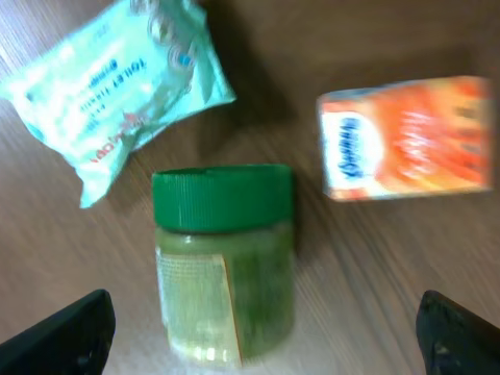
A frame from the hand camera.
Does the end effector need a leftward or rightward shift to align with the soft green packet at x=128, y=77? left
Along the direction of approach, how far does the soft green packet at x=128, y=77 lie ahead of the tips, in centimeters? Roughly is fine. 9 cm
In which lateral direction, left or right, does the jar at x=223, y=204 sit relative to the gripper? left
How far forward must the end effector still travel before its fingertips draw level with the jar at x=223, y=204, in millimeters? 46 mm
